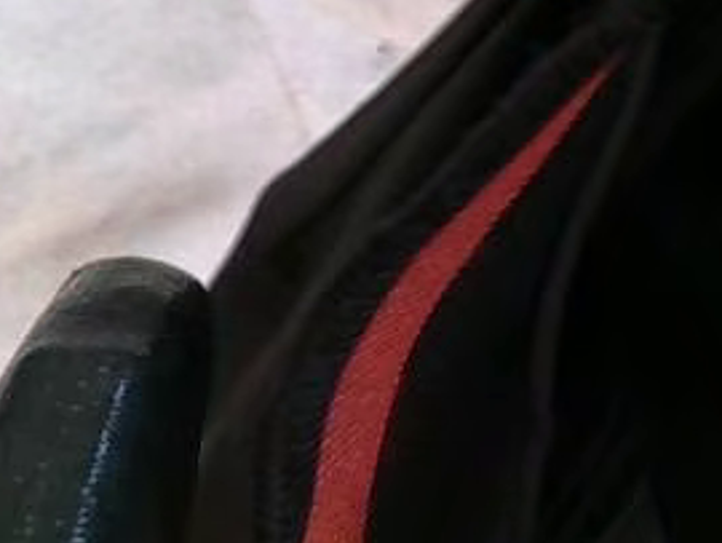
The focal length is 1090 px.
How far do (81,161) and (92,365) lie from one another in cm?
84.8

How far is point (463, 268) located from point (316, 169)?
0.087ft

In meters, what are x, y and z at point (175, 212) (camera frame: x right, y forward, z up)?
(-0.153, 0.892, 0.050)

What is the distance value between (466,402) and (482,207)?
0.019 meters

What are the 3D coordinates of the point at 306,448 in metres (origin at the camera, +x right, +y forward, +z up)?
(-0.004, 0.081, -0.013)

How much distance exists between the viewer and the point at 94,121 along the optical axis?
35.87 inches

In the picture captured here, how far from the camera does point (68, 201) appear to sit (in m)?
0.864

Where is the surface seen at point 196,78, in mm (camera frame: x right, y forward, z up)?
(-147, 969, 174)

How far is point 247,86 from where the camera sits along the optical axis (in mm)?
983

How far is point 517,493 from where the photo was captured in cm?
9.7

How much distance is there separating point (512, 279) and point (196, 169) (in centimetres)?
85.2

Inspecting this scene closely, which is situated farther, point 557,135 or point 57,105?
point 57,105

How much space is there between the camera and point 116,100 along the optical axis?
0.929 m

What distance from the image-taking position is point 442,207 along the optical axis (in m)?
0.078

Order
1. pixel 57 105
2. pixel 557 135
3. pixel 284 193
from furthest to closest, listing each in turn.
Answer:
pixel 57 105 > pixel 284 193 > pixel 557 135

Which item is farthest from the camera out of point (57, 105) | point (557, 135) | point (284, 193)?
point (57, 105)

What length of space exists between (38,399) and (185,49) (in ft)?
3.112

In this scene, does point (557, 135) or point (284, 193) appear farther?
point (284, 193)

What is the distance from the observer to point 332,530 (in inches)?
3.32

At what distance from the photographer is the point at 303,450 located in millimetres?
81

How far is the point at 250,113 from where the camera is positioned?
0.970 m

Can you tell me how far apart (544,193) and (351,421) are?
22mm
